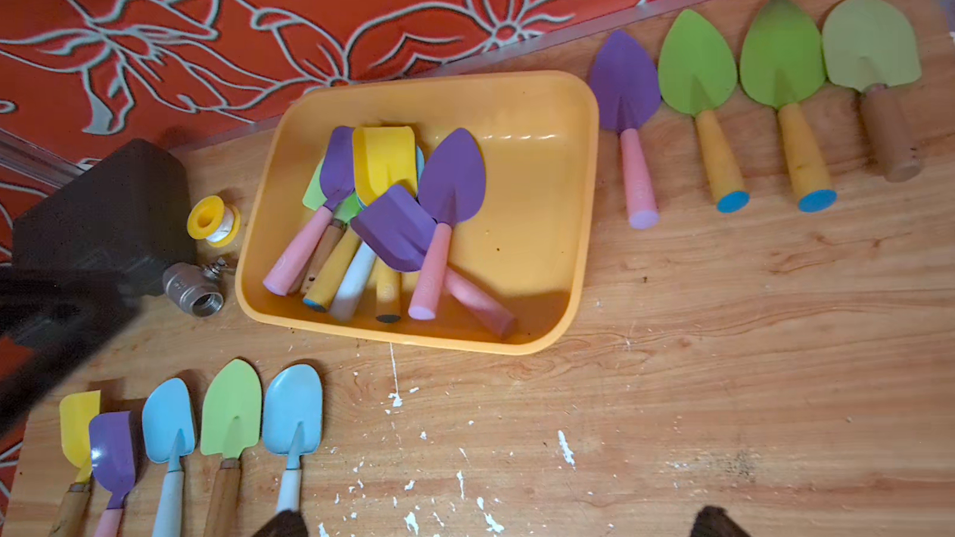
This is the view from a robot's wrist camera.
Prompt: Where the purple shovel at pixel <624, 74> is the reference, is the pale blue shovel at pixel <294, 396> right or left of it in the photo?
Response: left

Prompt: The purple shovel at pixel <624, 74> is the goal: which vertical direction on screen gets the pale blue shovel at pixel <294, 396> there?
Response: up

